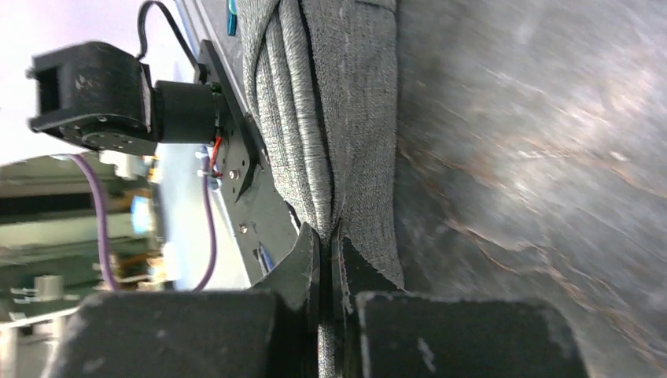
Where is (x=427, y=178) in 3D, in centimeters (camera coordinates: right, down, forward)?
(4.4, -0.5, 15.8)

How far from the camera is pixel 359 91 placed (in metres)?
0.15

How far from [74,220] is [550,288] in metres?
4.28

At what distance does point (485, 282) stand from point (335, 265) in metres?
0.08

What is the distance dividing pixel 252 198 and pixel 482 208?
226 millimetres

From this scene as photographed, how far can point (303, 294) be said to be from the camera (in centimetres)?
7.4

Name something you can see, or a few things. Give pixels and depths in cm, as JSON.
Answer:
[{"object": "napkin", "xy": [330, 118], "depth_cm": 13.3}]

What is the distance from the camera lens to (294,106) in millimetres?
133

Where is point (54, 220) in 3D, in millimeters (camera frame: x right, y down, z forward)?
(-2737, 295, 3327)

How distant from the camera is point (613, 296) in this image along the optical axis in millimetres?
103

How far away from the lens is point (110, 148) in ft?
1.00

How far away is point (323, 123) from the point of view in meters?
0.13

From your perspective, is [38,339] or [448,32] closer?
[448,32]

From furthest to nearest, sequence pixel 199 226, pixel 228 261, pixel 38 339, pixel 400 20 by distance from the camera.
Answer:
pixel 38 339 → pixel 199 226 → pixel 228 261 → pixel 400 20

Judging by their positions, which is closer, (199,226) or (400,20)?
(400,20)

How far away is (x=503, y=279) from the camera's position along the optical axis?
0.428 ft

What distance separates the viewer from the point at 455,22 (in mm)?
141

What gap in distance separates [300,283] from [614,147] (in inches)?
3.94
